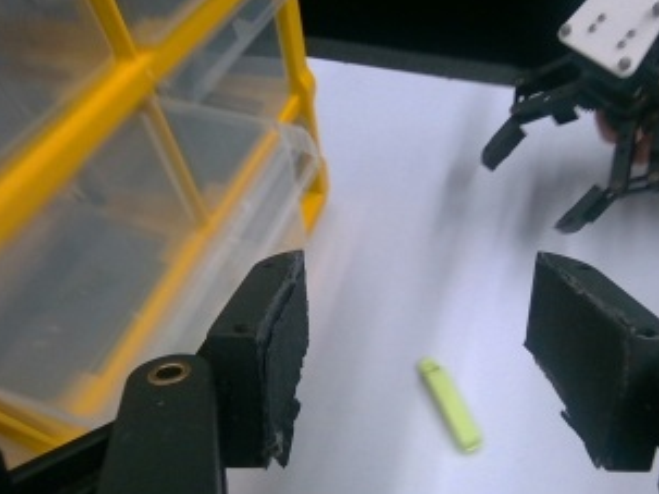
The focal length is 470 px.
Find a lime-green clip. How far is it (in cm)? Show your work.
Location: (466, 434)
Edges: (427, 360), (475, 450)
Size in the image = sqrt((475 - 427)^2 + (450 - 360)^2) = 102 px
Physical size: about 6.5 cm
Depth = focal length * physical size / size in the image = 470 * 6.5 / 102 = 30.0 cm
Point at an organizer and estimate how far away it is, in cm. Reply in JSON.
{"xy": [203, 90], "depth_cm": 21.8}
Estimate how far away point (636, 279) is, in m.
0.378
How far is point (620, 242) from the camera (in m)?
0.398
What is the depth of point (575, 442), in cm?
30.5
